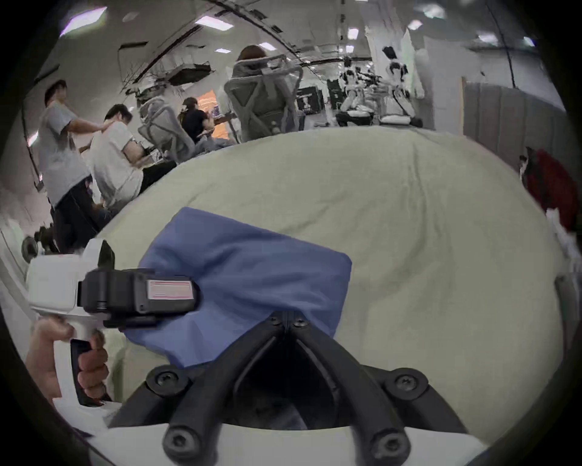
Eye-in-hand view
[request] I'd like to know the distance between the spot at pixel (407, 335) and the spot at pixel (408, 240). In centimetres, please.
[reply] approx. 11.6 centimetres
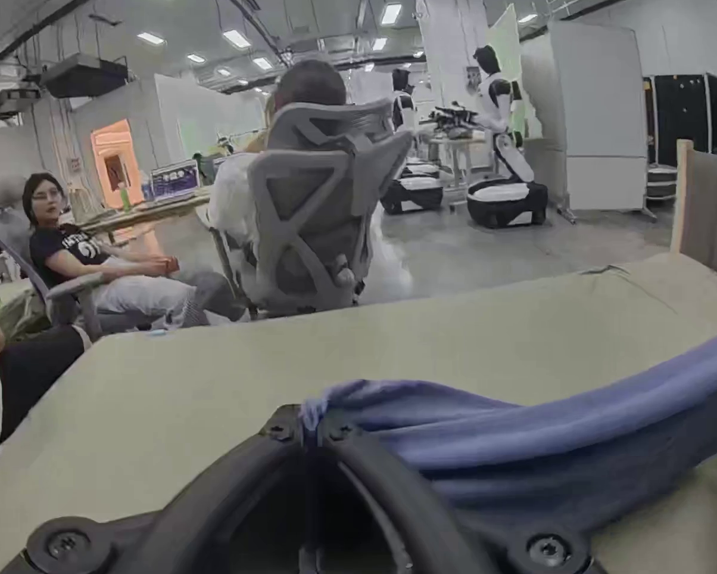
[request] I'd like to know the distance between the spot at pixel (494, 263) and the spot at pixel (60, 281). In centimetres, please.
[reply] approx. 240.2 centimetres
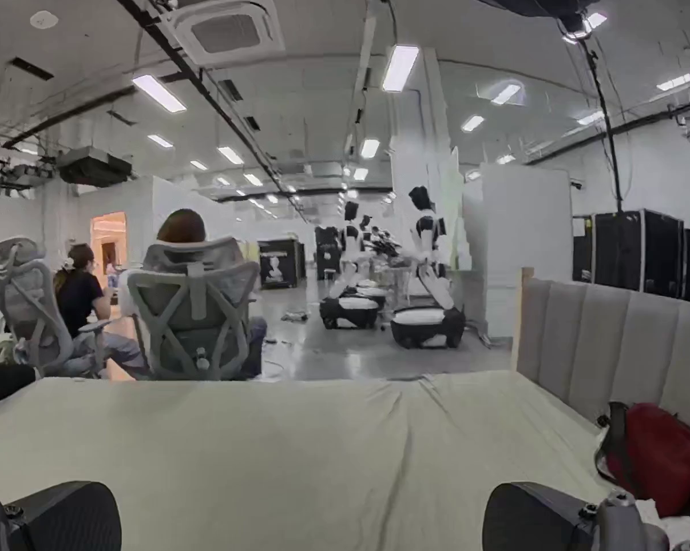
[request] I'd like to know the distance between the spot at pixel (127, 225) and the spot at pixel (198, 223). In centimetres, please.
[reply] approx. 682.2 centimetres
